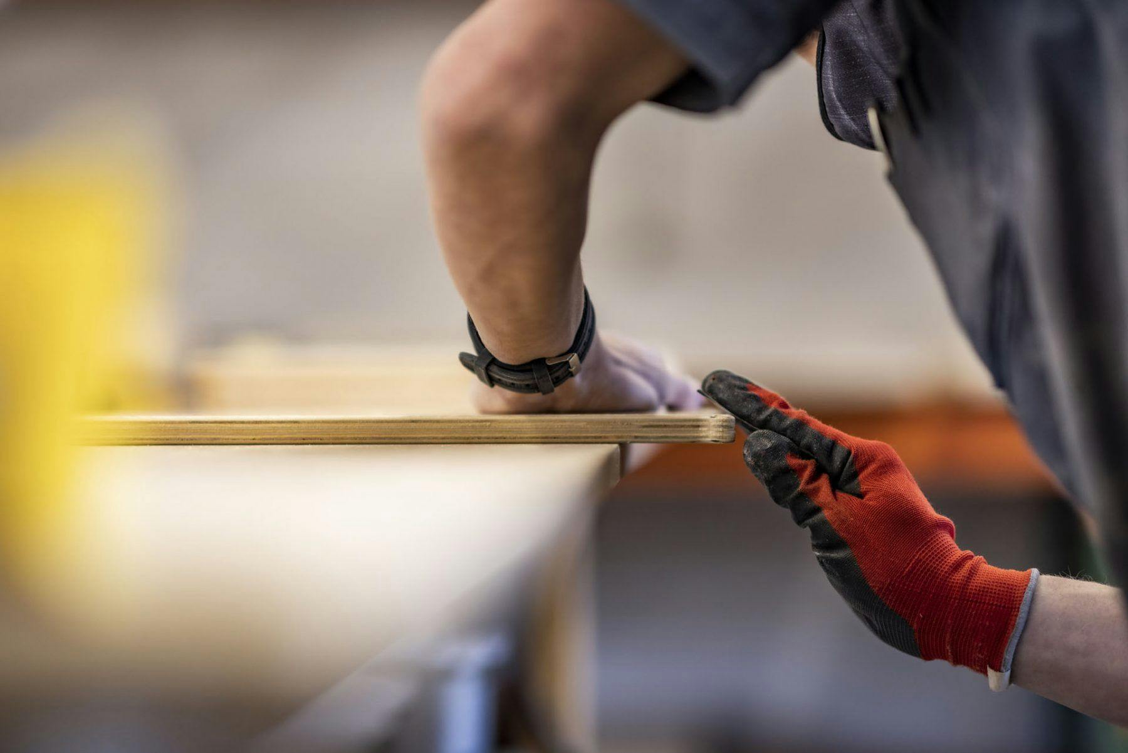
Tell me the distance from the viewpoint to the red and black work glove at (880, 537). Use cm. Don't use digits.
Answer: Sixty-one centimetres
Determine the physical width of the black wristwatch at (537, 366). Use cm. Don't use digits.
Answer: Six centimetres
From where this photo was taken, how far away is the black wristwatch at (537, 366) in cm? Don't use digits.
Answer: Fifty-nine centimetres
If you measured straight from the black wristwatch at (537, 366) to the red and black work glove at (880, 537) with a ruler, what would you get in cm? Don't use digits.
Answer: Twenty centimetres
